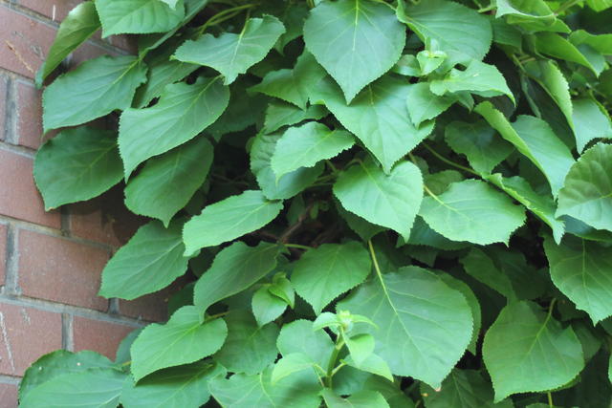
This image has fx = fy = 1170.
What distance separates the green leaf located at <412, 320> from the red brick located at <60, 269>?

39 centimetres

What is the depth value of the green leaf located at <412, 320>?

118 centimetres

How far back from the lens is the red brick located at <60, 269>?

128 centimetres

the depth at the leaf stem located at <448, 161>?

130 centimetres

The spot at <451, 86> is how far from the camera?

121 centimetres

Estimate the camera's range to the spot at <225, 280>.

123 centimetres

